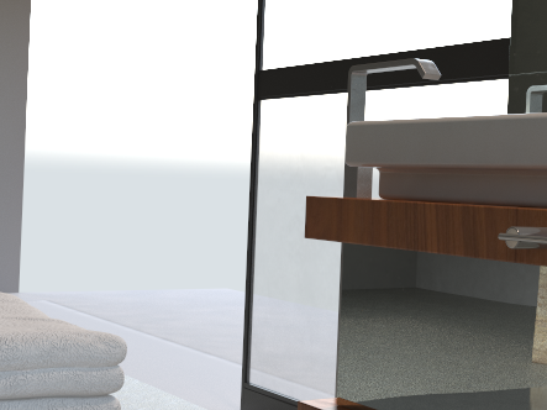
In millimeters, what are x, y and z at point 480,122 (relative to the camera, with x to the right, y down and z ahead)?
(342, -135, 1784)

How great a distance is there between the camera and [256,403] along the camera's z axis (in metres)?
3.39

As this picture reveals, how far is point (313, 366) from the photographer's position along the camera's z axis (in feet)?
27.4

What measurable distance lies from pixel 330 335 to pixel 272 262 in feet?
11.8

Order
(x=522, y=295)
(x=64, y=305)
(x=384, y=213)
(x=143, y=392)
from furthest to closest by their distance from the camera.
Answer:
(x=64, y=305)
(x=143, y=392)
(x=384, y=213)
(x=522, y=295)

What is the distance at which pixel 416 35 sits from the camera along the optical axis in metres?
5.16

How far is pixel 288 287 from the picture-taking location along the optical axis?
18.9ft

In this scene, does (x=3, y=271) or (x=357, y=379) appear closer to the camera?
(x=357, y=379)

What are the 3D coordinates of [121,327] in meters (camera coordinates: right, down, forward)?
(-0.73, 0.59, 5.40)

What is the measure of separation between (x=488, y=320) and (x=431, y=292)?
153mm

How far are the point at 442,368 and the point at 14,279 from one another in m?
5.32

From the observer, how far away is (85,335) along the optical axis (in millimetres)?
668

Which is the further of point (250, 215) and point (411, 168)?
point (250, 215)

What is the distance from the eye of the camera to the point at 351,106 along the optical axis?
2.34 meters

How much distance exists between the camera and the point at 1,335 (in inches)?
25.6

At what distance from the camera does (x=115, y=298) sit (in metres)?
6.70

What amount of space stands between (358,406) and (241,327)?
3.50 metres

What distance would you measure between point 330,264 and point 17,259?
226 cm

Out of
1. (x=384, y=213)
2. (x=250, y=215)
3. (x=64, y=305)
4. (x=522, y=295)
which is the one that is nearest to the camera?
(x=522, y=295)

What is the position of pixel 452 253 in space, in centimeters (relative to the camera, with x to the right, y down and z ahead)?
(29, 8, 175)

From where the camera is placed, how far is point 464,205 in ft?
5.65

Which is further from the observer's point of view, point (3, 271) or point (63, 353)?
point (3, 271)

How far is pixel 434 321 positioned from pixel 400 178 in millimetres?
316
